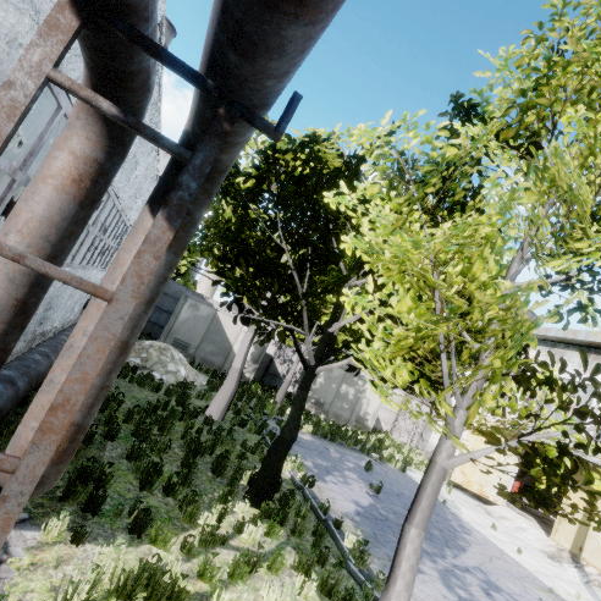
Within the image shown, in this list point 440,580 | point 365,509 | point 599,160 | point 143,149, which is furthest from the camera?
point 143,149

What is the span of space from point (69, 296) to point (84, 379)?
1288 centimetres

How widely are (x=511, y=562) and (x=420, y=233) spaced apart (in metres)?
14.1

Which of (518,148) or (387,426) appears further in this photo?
(387,426)

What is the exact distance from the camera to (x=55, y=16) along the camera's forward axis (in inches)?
90.3

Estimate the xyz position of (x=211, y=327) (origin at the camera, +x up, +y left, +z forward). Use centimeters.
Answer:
(-151, 480, 2192)

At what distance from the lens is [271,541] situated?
7444 millimetres

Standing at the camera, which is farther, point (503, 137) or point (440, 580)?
point (440, 580)

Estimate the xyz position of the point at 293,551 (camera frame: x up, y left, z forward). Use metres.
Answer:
(-4.72, 0.10, 7.47)

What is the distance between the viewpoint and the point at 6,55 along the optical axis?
3.77 m

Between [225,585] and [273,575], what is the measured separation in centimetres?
103

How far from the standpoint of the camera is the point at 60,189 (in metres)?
3.79

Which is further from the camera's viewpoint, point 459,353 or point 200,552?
point 200,552

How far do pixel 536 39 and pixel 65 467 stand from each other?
7063 mm

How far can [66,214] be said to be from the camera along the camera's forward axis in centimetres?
386

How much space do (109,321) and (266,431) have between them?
1365cm

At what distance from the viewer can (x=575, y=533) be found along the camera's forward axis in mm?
16961

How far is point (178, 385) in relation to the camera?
47.7 feet

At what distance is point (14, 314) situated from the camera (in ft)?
12.5

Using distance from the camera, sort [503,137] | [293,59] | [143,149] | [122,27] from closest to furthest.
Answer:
[293,59]
[122,27]
[503,137]
[143,149]

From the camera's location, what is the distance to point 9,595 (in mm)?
3876

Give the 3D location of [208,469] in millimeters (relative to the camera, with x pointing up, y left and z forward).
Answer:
(-3954, 2119, 9369)

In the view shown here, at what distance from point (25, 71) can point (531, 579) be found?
1677cm
